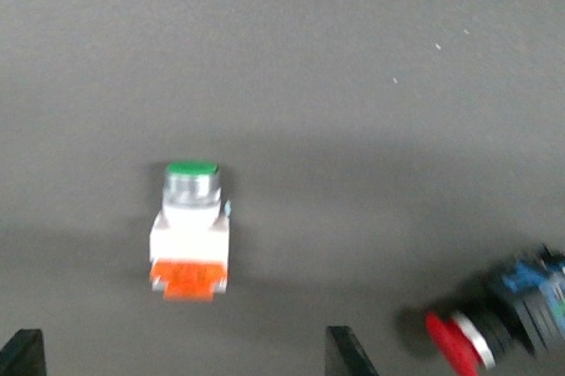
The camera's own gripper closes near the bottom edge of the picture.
- approach-axis distance from the gripper tips to the green-capped white push-button seen at <190, 232>: 0.063m
- Cam view up-or-down from the tool axis for the green-capped white push-button seen at <190, 232>: up
